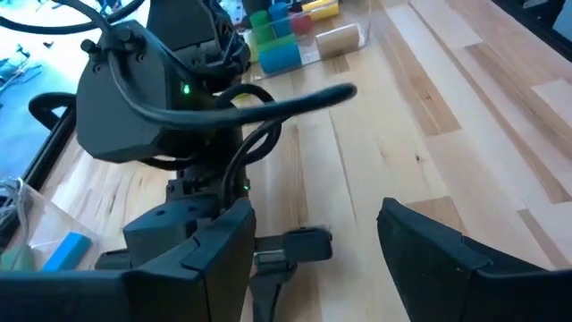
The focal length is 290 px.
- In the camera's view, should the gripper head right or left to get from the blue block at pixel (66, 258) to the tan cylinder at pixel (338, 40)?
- right
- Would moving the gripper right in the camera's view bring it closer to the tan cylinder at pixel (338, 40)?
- yes
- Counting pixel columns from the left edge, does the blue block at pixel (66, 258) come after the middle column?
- no
